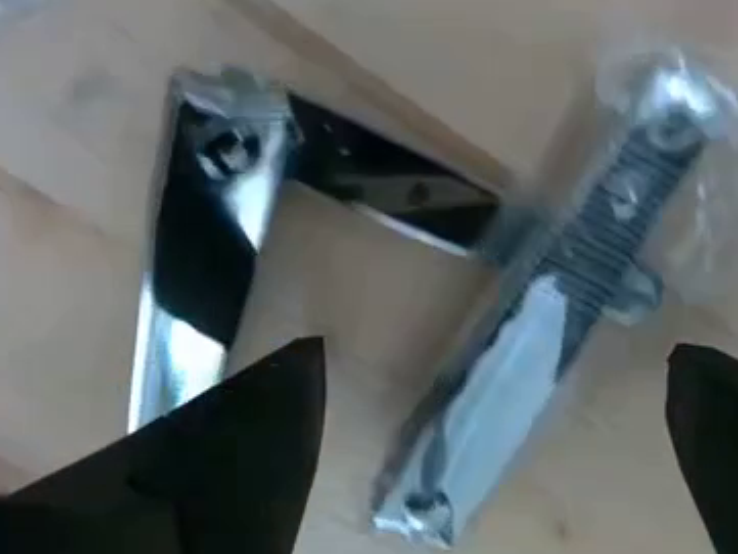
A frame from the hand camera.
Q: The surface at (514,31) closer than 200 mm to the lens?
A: yes
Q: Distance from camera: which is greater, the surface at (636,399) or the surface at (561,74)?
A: surface at (636,399)
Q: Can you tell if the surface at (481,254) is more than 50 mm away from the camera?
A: yes
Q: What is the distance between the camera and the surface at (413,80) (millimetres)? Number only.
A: 90
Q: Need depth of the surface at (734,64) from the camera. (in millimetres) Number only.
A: 85
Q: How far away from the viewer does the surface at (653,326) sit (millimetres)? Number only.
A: 104
